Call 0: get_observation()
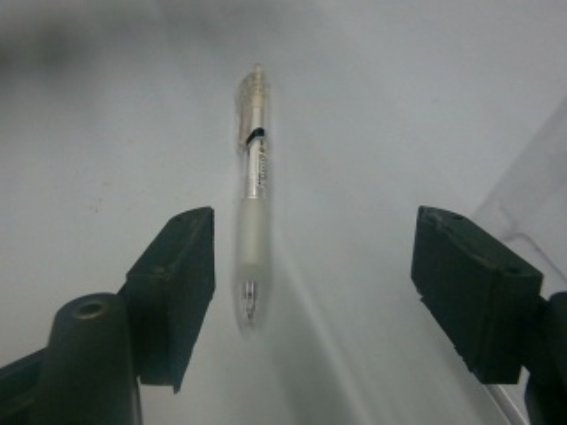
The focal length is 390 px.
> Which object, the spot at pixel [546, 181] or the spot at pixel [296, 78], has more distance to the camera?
The spot at pixel [296, 78].
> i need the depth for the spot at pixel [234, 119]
215 mm.
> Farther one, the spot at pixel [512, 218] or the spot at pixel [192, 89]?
The spot at pixel [192, 89].
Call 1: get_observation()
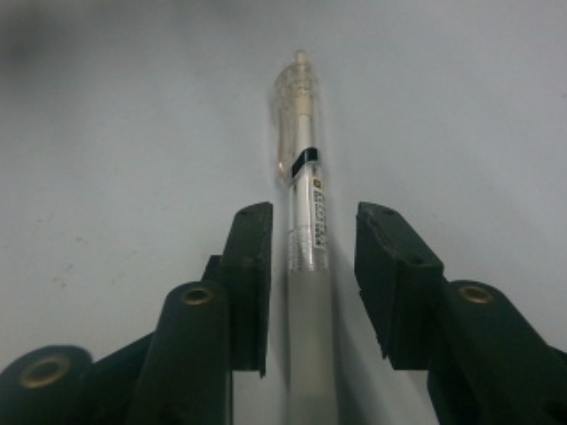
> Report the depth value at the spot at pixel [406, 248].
76 mm.
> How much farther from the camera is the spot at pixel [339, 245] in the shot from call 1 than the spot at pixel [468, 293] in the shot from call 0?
33 mm.
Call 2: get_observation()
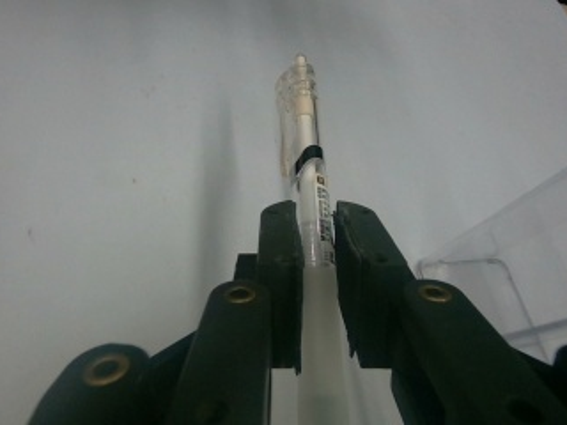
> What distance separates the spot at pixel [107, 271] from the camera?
141 mm.
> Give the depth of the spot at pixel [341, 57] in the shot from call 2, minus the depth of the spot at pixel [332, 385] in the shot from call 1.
167 mm.
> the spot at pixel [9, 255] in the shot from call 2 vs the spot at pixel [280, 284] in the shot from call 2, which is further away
The spot at pixel [9, 255] in the shot from call 2.
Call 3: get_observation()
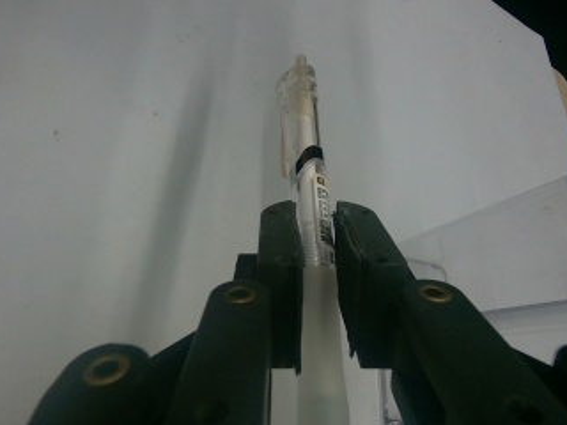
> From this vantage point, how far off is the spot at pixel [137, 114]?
173 mm.
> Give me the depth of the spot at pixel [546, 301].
131 mm.
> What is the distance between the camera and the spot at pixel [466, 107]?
324 mm.
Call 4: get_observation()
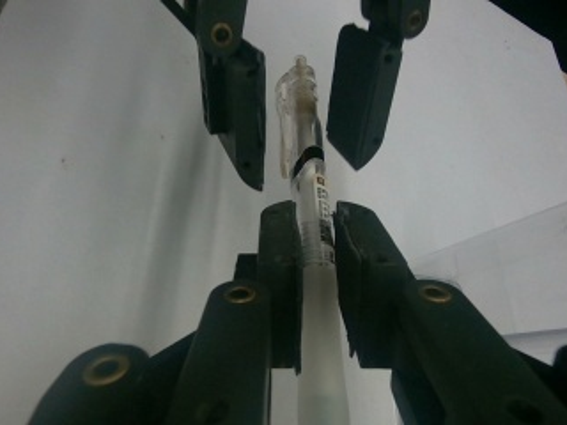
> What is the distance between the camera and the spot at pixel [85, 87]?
169 mm.
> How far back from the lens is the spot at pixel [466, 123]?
308 mm.
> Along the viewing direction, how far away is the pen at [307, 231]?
89 mm.
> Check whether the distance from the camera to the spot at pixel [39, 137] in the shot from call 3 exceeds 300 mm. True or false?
False.
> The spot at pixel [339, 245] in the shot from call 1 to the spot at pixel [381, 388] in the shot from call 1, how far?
39 mm.
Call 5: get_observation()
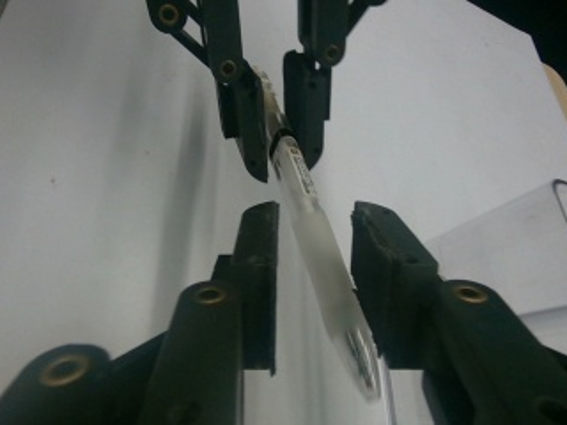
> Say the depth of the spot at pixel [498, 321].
63 mm.
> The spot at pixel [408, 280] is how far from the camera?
73 mm.
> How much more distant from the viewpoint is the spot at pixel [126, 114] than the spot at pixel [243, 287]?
114 mm.
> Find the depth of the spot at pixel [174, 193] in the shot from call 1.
135 mm.
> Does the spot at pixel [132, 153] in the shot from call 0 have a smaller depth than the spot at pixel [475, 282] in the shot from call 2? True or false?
False.
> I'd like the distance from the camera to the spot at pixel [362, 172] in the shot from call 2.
204 mm.
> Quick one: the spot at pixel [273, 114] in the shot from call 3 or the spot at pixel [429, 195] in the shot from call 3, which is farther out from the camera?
The spot at pixel [429, 195] in the shot from call 3.
